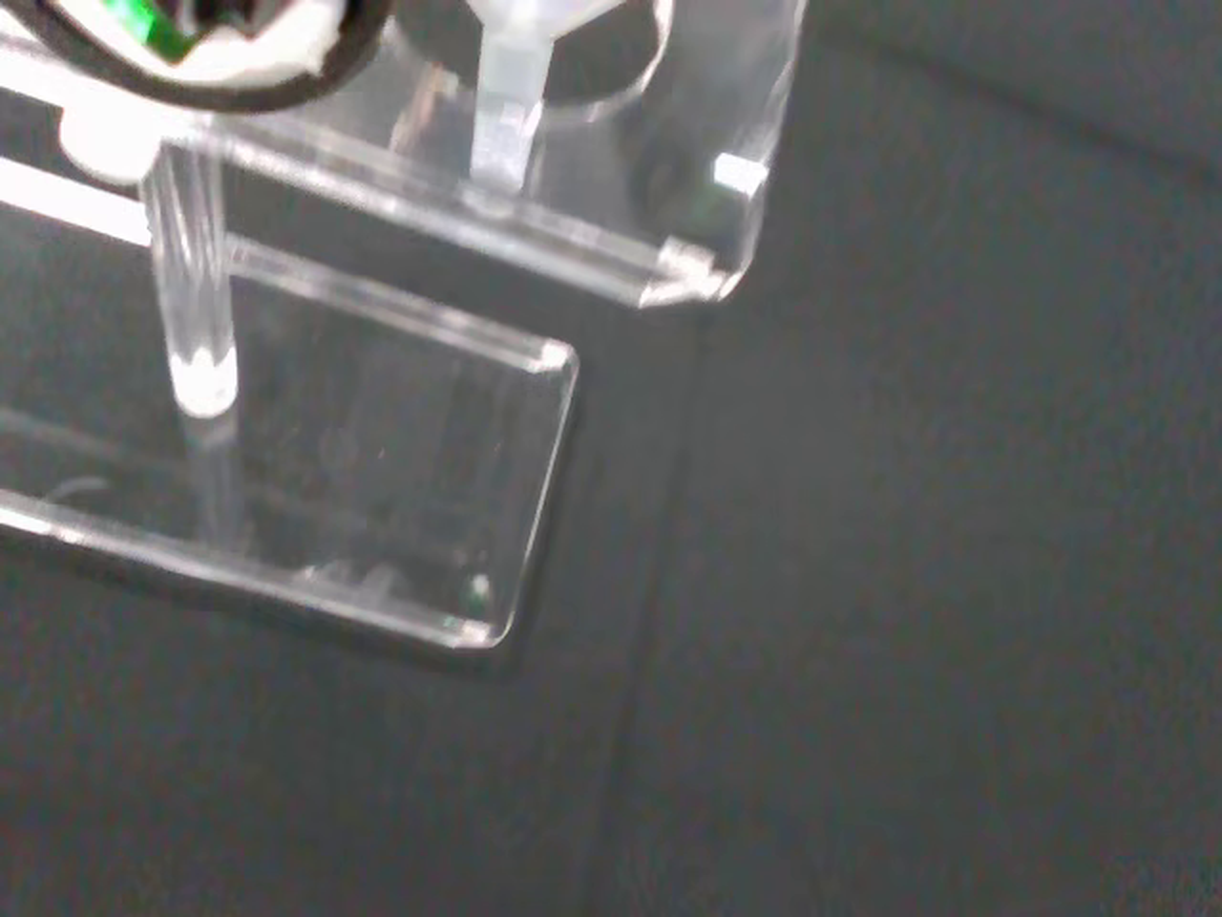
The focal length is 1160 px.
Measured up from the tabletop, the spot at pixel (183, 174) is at 12.2 centimetres.
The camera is 32.6 centimetres above the tabletop.
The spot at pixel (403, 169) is 18.6 centimetres above the tabletop.
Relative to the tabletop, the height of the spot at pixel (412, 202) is 18.3 centimetres.
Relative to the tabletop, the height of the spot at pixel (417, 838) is 0.0 centimetres.
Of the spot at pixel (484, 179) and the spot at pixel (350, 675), the spot at pixel (350, 675) is lower.
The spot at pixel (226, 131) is 18.2 centimetres above the tabletop.
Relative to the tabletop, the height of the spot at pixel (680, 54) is 19.0 centimetres.
